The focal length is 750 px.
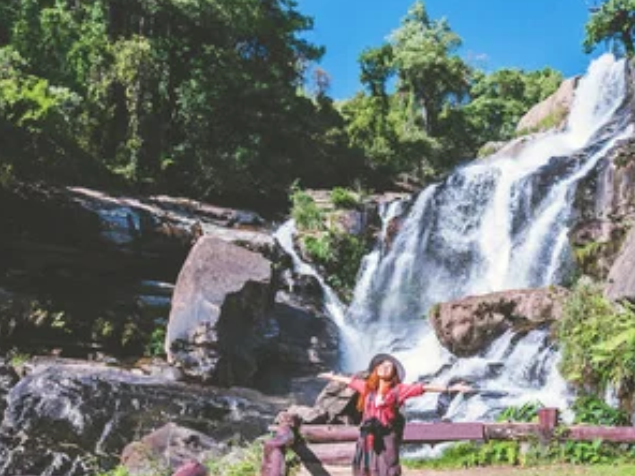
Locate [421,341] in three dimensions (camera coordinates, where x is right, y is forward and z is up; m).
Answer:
(2.97, 21.01, -2.96)

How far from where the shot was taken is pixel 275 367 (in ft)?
73.2

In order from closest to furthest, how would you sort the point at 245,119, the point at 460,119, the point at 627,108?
the point at 627,108 < the point at 245,119 < the point at 460,119

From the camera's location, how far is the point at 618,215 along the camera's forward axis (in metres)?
16.9

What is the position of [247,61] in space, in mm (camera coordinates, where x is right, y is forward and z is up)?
(-3000, 35023, 7903)

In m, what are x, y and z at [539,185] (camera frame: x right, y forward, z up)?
(6.68, 22.03, 1.59)

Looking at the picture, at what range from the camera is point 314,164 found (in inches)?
1348

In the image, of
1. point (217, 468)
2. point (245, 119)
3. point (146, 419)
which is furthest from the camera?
point (245, 119)

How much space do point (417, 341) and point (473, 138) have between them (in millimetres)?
24772

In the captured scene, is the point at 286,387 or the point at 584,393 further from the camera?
the point at 286,387

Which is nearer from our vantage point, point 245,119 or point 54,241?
point 54,241

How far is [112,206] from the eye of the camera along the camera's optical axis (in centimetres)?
2425

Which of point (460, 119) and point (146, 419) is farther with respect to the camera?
point (460, 119)

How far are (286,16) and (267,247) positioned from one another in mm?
17615

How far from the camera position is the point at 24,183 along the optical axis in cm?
2359

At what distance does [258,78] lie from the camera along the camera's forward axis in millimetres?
34749

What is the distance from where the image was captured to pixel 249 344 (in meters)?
20.9

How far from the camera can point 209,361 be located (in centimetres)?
2000

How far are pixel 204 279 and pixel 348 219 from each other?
8085 mm

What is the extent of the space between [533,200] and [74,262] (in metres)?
14.2

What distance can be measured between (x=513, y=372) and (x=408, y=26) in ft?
108

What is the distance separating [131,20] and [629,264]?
25.9 meters

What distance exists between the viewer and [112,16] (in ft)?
107
